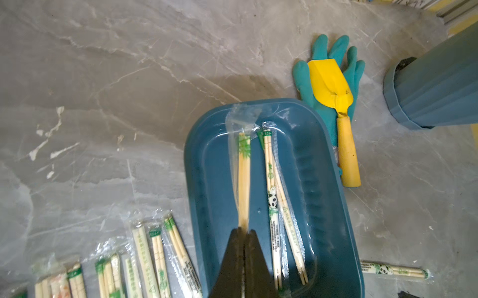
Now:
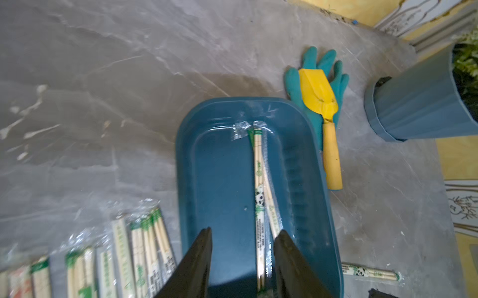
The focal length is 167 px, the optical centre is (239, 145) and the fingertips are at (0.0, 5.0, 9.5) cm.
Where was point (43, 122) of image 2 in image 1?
[65, 142]
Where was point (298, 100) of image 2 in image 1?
[308, 95]
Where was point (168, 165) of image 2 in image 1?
[180, 173]
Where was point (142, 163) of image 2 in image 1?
[156, 173]
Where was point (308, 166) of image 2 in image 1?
[322, 165]
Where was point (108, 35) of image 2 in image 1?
[115, 51]
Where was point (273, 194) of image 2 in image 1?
[286, 195]
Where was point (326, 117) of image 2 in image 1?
[340, 110]
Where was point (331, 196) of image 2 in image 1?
[349, 193]
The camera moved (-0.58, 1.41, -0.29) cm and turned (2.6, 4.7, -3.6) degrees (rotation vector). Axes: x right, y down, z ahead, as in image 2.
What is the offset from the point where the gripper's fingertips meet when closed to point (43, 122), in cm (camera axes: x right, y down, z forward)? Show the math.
Match in image 1: (65, 142)
Lens distortion: small, but non-square pixels can throw off triangulation
Depth by eye ≈ 17.3 cm
Right of the camera ≈ -20.4 cm
Down from the camera ≈ -2.2 cm
From the fingertips = (right, down, depth) - fingertips = (-20.4, -2.2, 17.3) - (0.0, 5.0, 9.5) = (-20.4, -7.2, 7.8) cm
Would closing now pinch that exact spot? no
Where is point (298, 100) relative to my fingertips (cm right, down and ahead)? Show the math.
Match in image 1: (308, 95)
Lens distortion: small
Without the rotation = (308, 95) rotated by (-2.6, -4.7, 3.6) degrees = (294, 108)
Shift in y = 108 - 100 = 8 px, too small to triangulate
Depth by eye ≈ 27.1 cm
Right of the camera ≈ 9.4 cm
Down from the camera ≈ -6.8 cm
From the fingertips = (right, down, depth) - fingertips = (9.4, -6.8, 27.1) - (0.0, 5.0, 9.5) = (9.4, -11.8, 17.6) cm
Would closing now pinch that exact spot? no
